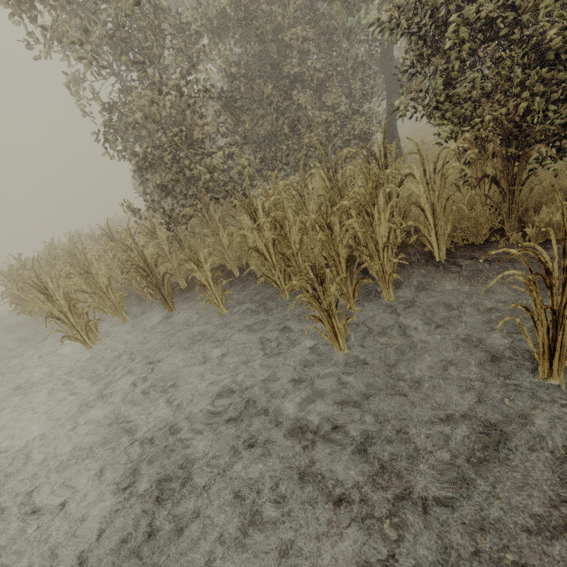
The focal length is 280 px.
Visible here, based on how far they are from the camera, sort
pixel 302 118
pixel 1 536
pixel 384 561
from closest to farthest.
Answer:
1. pixel 384 561
2. pixel 1 536
3. pixel 302 118

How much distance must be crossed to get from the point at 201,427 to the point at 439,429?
87.3 inches

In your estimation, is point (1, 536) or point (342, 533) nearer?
point (342, 533)

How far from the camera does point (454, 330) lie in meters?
2.91

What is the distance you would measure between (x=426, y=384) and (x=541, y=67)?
389 centimetres

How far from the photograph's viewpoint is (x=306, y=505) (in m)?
1.99

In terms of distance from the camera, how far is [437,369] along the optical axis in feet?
8.46

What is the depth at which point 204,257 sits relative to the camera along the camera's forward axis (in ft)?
15.6

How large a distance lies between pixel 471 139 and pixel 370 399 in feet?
11.8

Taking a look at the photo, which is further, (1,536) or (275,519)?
(1,536)

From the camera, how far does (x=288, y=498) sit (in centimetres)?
207

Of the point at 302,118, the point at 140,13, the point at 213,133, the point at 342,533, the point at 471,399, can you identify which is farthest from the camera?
the point at 302,118

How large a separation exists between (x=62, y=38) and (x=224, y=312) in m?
5.43

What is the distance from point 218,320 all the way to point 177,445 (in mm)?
2285

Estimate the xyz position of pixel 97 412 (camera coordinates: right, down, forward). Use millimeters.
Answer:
(-2472, 1717, 3775)

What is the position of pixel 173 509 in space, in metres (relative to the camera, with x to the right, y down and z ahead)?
(-0.89, 1.82, 2.29)

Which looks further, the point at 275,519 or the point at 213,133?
the point at 213,133

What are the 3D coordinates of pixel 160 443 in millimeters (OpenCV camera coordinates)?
(-1268, 1653, 2930)

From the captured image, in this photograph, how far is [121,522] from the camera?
234cm

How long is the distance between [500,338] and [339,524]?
2112 mm

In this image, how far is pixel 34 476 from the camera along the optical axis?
3.14m

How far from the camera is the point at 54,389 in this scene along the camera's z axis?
4.72 meters

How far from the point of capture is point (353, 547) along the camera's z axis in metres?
1.71
